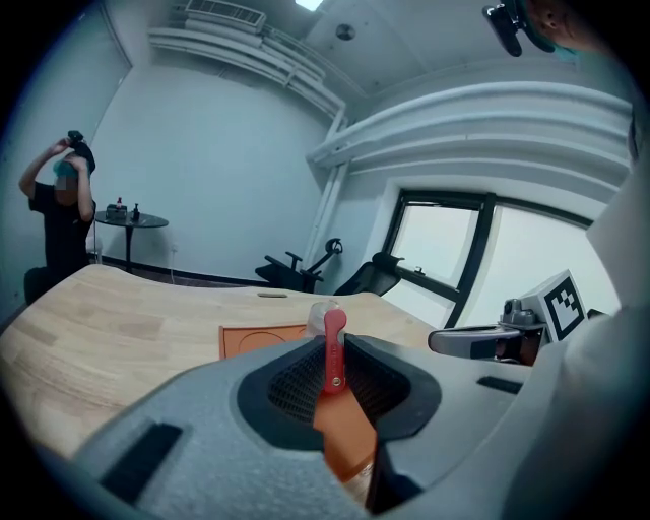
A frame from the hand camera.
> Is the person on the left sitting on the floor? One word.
No
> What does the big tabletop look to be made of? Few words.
Light wood, or wood-look laminate
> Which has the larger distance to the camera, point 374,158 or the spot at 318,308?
point 374,158
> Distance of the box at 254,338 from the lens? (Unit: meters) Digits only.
0.23
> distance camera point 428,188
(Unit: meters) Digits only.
1.30
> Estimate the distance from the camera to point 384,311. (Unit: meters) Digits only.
0.73
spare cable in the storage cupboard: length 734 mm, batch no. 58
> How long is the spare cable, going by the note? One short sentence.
The spare cable is 734 mm long.
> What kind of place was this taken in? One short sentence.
It's a plain white-walled room with a big table, chairs and a window.
